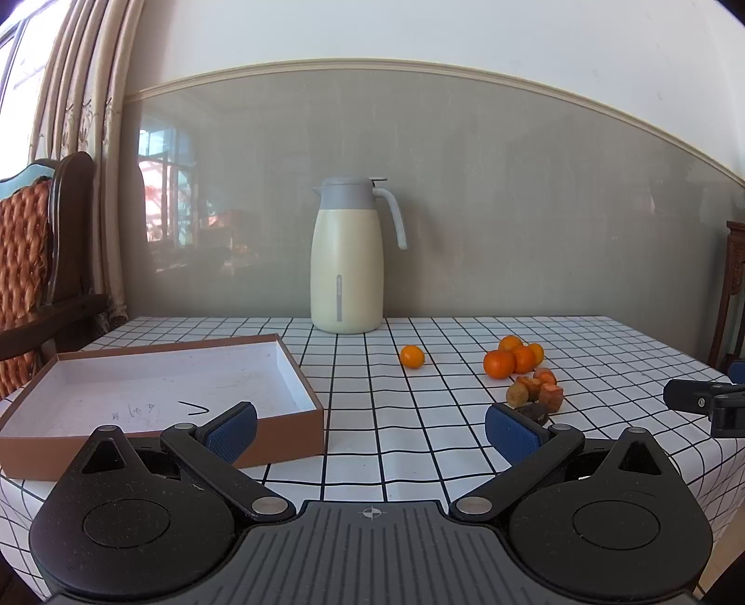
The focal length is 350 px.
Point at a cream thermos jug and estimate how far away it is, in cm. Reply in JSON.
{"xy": [348, 242], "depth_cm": 57.1}
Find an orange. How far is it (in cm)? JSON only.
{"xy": [497, 362], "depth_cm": 42.7}
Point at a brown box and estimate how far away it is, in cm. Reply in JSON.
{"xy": [143, 389], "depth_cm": 36.0}
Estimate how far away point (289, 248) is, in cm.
70.6
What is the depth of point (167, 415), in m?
0.318
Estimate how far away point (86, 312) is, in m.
0.551
